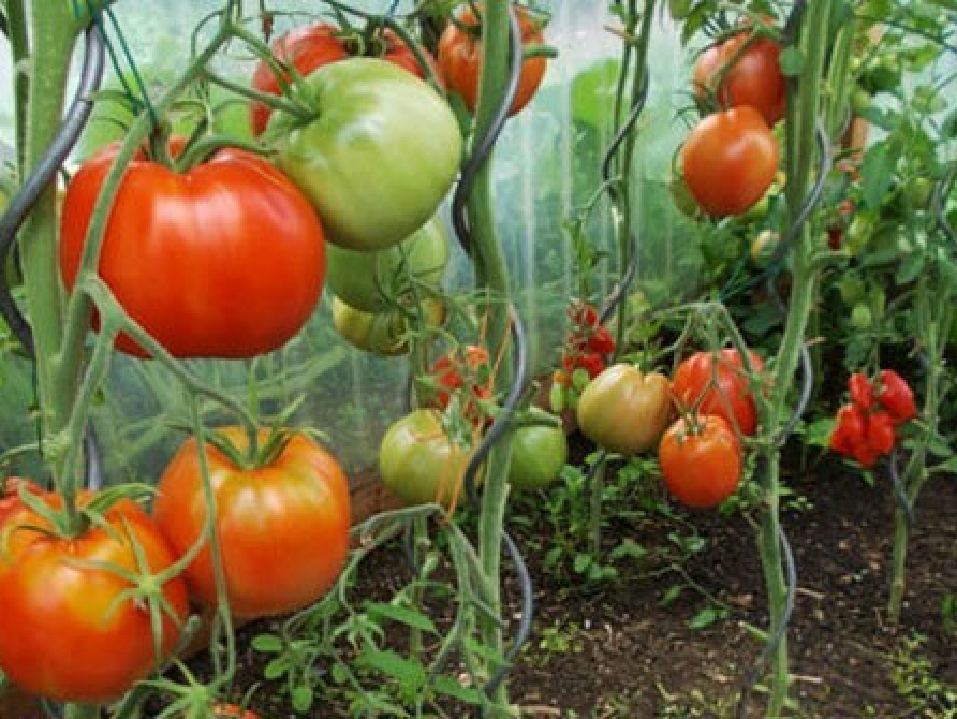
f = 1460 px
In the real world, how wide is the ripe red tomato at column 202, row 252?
Approximately 97 millimeters.
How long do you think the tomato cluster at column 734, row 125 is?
Approximately 135 millimeters.
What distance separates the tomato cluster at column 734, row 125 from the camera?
Approximately 1038 millimeters.
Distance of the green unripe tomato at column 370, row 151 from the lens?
Approximately 547 millimeters.
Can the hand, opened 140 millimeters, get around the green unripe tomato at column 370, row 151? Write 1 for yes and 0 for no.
1
